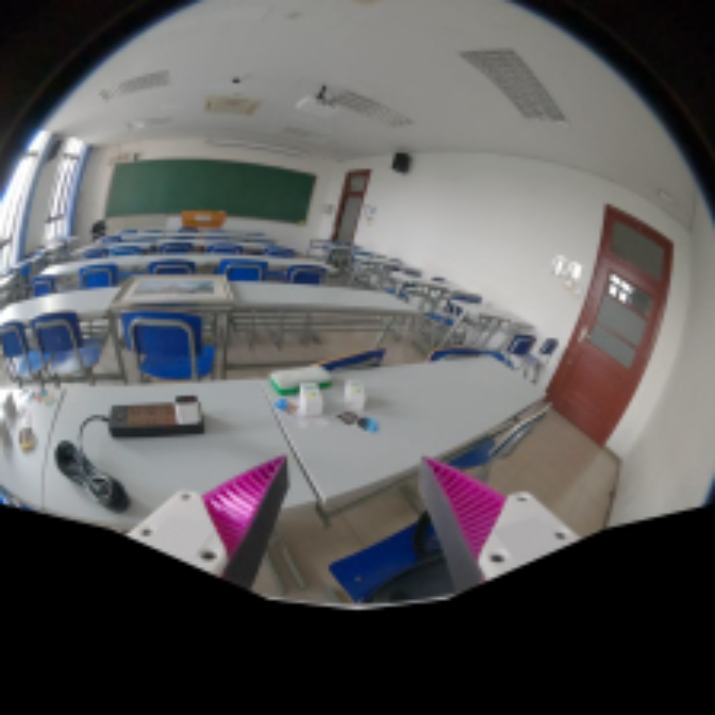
Query: In this image, which is closer: the green chalkboard at column 212, row 193 or the white desk at column 272, row 442?
a: the green chalkboard
b: the white desk
Result: b
Query: In this image, which is closer: the blue chair seat at column 384, row 569 or point column 279, row 269?
a: the blue chair seat at column 384, row 569
b: point column 279, row 269
Result: a
Query: In this image, which is closer: point column 486, row 311 or point column 410, row 167?
a: point column 410, row 167
b: point column 486, row 311
Result: b
Query: In this image, which is closer: point column 279, row 547 or point column 308, row 237?
a: point column 308, row 237
b: point column 279, row 547
Result: b
Query: In this image, which is closer: point column 285, row 237 or point column 505, row 158?
a: point column 505, row 158
b: point column 285, row 237
Result: a
